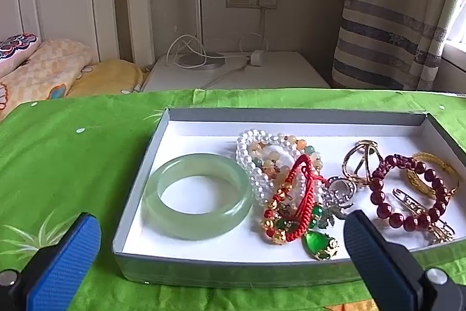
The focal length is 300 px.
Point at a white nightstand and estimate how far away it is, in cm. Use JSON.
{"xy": [283, 68], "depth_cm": 88.5}
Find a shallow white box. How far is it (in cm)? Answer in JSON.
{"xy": [133, 246], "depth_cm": 17.6}
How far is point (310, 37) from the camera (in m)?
1.015
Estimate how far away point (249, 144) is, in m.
0.269
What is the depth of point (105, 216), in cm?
20.6
